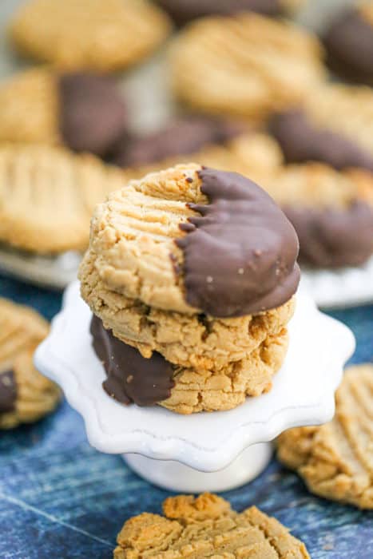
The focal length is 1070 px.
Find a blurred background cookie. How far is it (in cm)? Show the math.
Position in the image: (206, 533)
Opposite edges: (121, 529), (303, 544)
Size in pixels = sqrt((303 - 121)^2 + (544 - 529)^2) = 183 px
Real size: about 5.8 cm
Depth = focal length * real size / size in pixels = 1070 * 5.8 / 183 = 33.9 cm
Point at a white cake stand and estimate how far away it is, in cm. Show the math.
Position in the image: (198, 433)
Opposite edges: (71, 404), (332, 402)
Size in pixels = sqrt((332 - 71)^2 + (404 - 402)^2) = 261 px
Real size: about 8.3 cm
Depth = focal length * real size / size in pixels = 1070 * 8.3 / 261 = 34.0 cm
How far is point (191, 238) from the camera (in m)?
0.31
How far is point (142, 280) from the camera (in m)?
0.31
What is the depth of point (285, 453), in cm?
37.5
